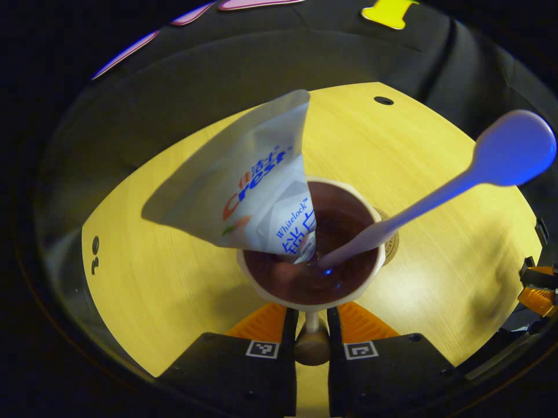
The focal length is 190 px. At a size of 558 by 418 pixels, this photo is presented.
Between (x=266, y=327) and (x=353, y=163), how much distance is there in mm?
275

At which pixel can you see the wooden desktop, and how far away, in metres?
[176,278], 0.233 metres

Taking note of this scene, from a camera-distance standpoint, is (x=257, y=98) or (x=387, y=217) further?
(x=257, y=98)

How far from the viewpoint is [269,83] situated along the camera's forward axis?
1.017 ft

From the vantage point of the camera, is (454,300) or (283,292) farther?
(454,300)

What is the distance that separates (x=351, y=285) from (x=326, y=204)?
6.0 cm

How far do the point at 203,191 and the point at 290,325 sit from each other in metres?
0.09

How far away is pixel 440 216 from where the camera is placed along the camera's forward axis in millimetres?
202

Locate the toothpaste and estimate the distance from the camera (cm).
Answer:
(245, 185), 5.0 cm

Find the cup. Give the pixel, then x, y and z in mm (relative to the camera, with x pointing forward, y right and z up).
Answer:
[346,220], at (119, 45, -9)

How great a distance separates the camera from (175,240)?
0.26 m

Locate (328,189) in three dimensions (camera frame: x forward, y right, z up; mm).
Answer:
(105, 29, 13)

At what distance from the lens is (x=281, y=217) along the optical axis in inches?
2.72

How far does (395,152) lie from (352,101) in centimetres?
21.1

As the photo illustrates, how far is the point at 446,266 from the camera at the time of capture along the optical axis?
0.552ft

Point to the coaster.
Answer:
(391, 243)

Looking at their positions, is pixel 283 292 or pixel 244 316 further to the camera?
pixel 244 316

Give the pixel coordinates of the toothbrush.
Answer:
(454,183)

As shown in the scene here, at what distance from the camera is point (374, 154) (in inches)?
10.75

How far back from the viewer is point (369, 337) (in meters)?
0.06

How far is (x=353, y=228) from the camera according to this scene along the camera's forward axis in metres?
0.12

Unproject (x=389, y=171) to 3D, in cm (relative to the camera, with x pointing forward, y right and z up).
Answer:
(25.3, 17.2, 7.0)
